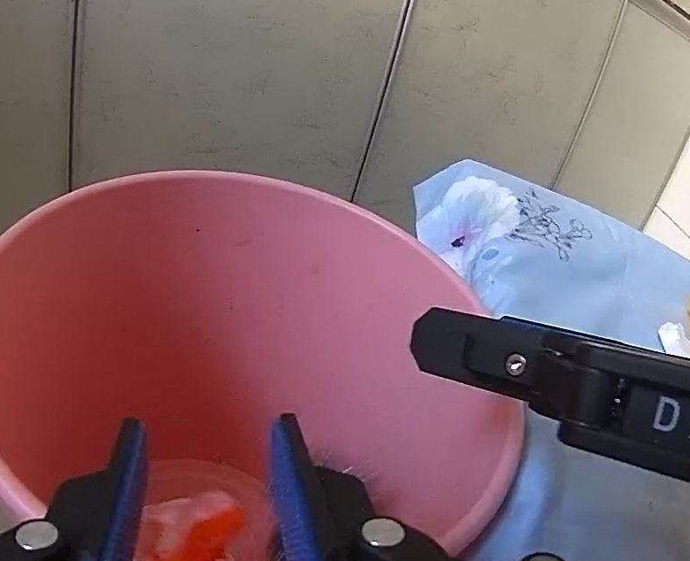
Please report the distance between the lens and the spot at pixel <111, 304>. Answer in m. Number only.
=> 0.271
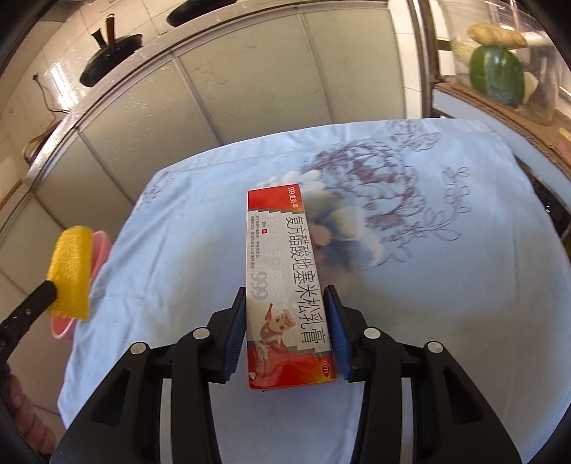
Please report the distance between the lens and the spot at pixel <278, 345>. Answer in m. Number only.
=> 0.094
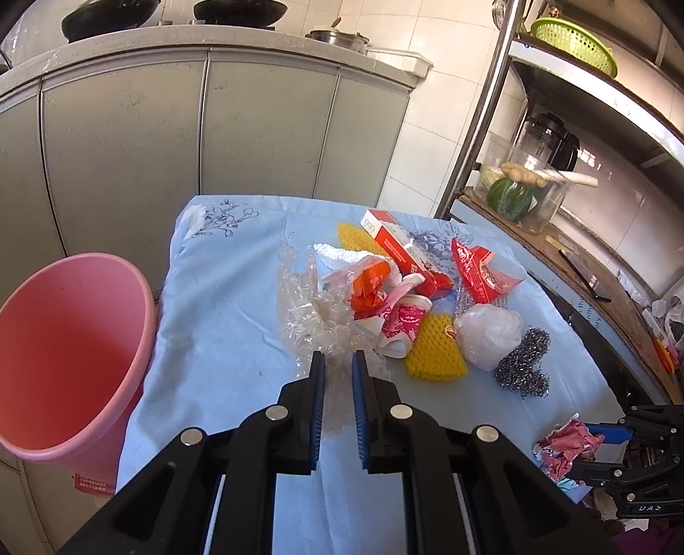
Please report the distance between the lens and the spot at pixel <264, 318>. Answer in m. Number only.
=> 0.225
